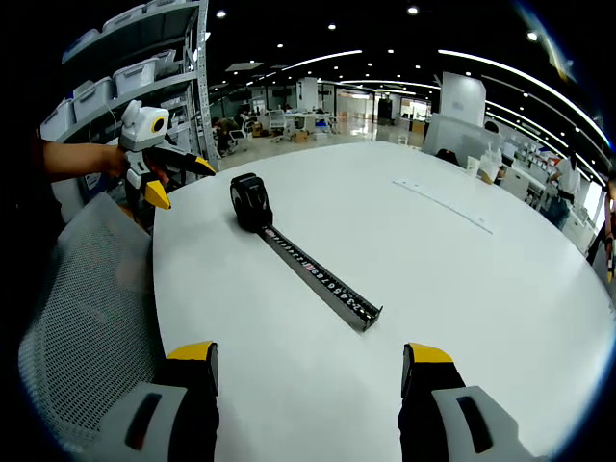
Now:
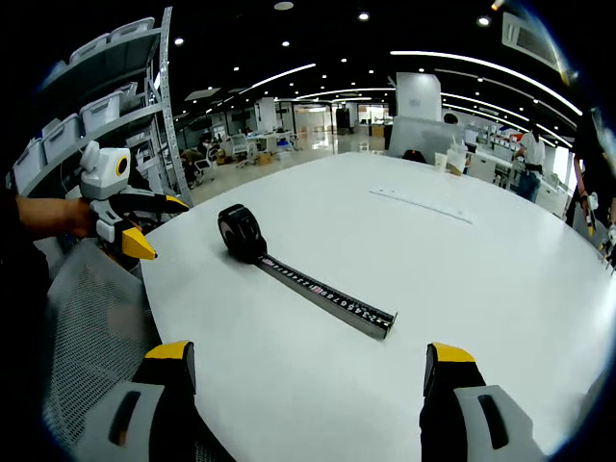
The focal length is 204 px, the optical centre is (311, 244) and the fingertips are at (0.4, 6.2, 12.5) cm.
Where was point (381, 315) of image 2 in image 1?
[366, 306]
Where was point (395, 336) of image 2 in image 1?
[376, 331]
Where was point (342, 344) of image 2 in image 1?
[319, 327]
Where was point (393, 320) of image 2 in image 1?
[377, 314]
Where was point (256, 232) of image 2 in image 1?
[263, 202]
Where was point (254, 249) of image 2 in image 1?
[260, 219]
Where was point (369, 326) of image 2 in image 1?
[351, 315]
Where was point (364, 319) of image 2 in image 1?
[347, 306]
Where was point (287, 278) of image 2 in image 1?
[284, 251]
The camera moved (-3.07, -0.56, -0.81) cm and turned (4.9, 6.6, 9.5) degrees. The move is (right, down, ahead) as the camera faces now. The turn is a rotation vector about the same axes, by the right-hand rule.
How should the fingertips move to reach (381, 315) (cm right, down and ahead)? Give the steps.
In image 1: (366, 306)
Lens distortion: too large to triangulate
Depth by eye ≈ 20.3 cm
Right of the camera ≈ 7.6 cm
Down from the camera ≈ 7.7 cm
Offset = (right, down, depth) − fingertips = (7.6, 7.7, 20.3) − (0.4, 6.2, 12.5) = (7.2, 1.5, 7.8) cm
Is that point where the fingertips would close? no
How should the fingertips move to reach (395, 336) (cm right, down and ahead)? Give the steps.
In image 1: (376, 331)
Lens distortion: too large to triangulate
Depth by eye ≈ 19.1 cm
Right of the camera ≈ 9.0 cm
Down from the camera ≈ 9.9 cm
Offset = (right, down, depth) − fingertips = (9.0, 9.9, 19.1) − (0.4, 6.2, 12.5) = (8.6, 3.7, 6.6) cm
Is that point where the fingertips would close? no
